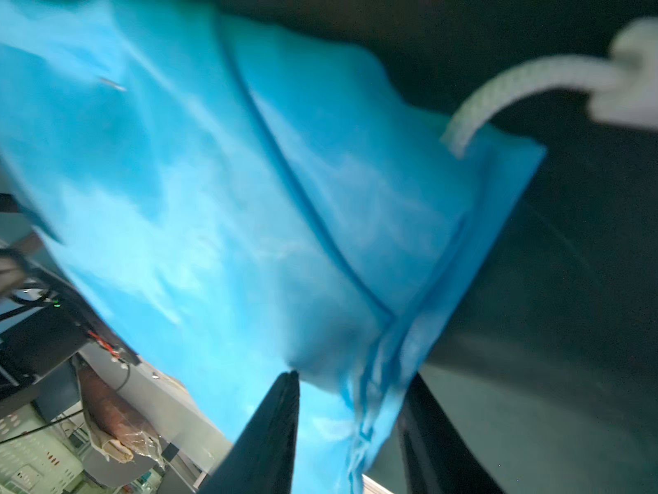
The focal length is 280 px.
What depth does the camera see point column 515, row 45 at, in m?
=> 0.048
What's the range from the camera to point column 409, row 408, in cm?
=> 7.9
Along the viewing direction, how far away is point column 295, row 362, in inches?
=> 4.2
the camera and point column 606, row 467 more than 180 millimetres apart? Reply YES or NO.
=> NO
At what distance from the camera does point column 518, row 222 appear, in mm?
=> 63
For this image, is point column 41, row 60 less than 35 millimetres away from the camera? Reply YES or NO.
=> NO
